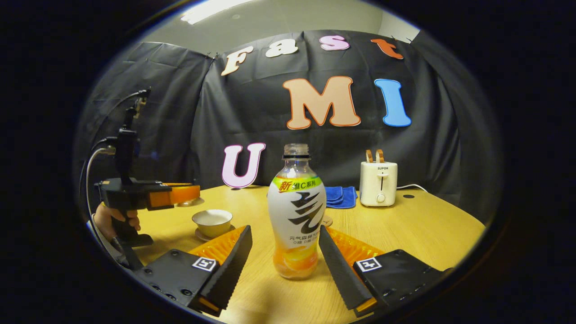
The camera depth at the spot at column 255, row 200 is 0.541 m.
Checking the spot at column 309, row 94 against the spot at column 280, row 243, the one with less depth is the spot at column 280, row 243.
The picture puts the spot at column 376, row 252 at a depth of 0.078 m.
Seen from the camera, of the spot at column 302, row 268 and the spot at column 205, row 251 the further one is the spot at column 302, row 268.
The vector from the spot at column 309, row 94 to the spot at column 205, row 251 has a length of 0.780 m.
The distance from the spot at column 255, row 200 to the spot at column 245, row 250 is 0.447 m.
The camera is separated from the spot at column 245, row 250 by 0.108 m.
